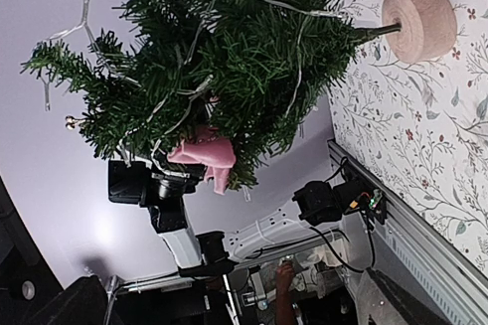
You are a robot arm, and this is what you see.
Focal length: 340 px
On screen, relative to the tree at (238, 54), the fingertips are lower.
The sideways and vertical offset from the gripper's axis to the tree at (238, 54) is 0.8 cm to the right and 3.4 cm up.
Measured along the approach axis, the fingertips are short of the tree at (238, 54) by 15.5 cm.
